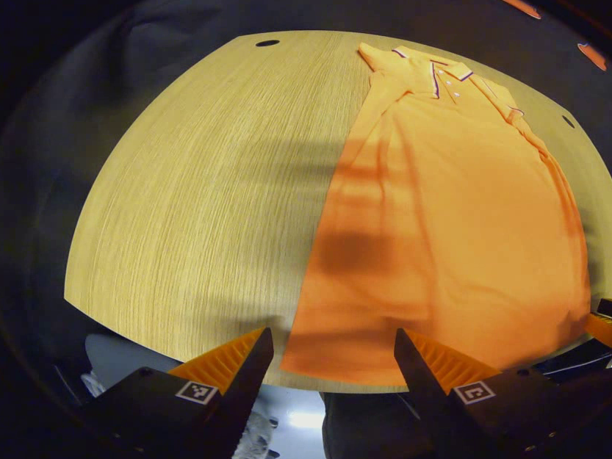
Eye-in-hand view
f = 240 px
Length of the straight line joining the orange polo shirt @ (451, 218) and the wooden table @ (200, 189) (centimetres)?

25.4 centimetres

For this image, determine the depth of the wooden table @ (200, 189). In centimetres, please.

22.6 centimetres

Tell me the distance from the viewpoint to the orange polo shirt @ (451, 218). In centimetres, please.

19.5 centimetres

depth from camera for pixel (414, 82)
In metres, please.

0.281 metres

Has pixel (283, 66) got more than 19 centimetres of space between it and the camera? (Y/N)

Y

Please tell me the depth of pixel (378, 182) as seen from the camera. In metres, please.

0.217 metres

